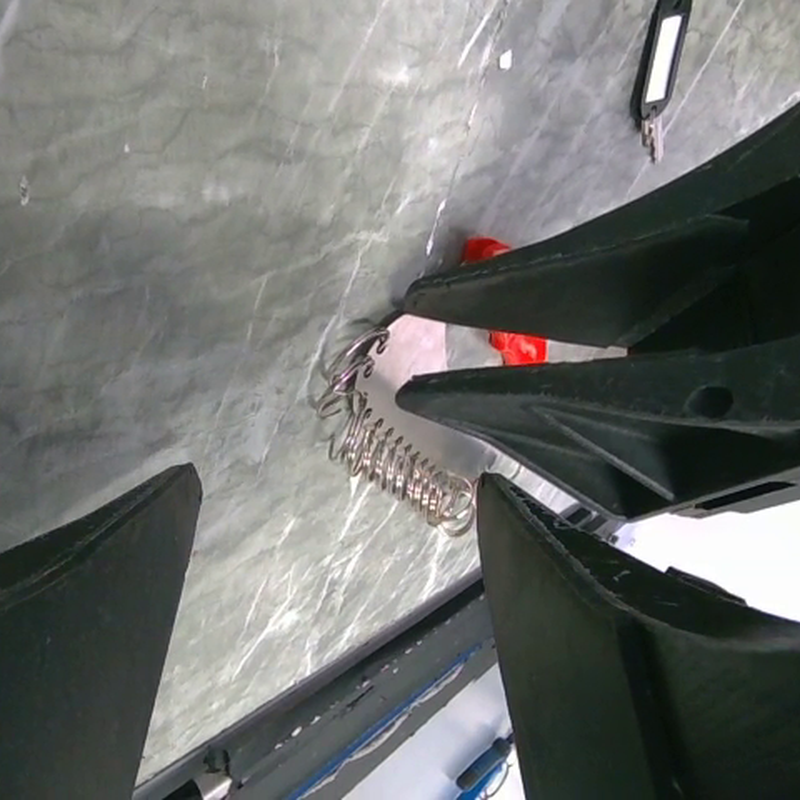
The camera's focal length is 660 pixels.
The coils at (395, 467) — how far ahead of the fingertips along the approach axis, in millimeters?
About 62 mm.
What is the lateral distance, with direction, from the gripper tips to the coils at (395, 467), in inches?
Right by 0.8 in.
